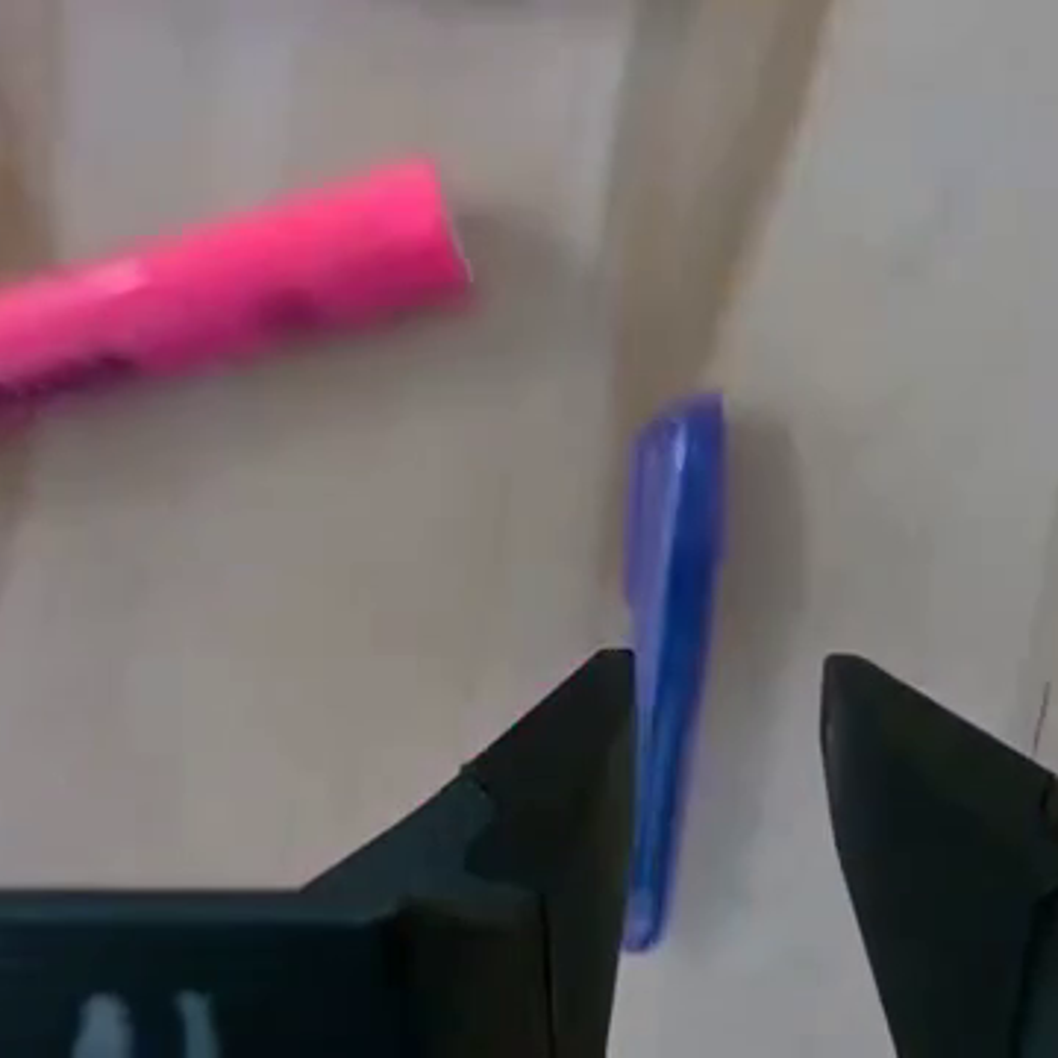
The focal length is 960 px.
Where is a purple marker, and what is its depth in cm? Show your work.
Position in the image: (668, 662)
Endpoints: (664, 931), (679, 405)
Span in the image = sqrt((679 - 664)^2 + (931 - 405)^2) = 526 px
Actual span ≈ 8.4 cm
Distance = focal length * actual span / span in the image = 960 * 8.4 / 526 = 15.3 cm
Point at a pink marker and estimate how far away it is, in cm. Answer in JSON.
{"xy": [66, 342], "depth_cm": 12.8}
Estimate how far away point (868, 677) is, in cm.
9.8
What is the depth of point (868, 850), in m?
0.09
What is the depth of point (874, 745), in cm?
8.8
